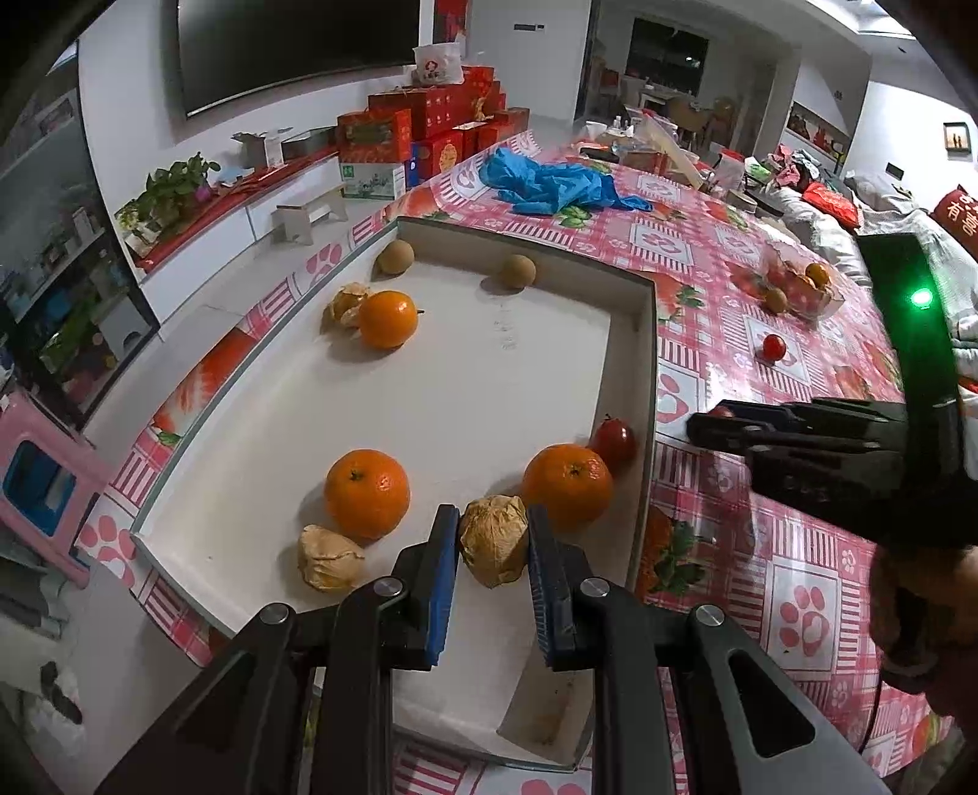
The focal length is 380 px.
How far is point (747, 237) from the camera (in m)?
0.439
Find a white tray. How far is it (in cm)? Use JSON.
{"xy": [497, 377], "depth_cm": 21.7}
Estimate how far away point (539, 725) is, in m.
0.115
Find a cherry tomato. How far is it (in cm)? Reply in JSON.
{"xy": [612, 440], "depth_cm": 17.7}
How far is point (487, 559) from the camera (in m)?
0.099
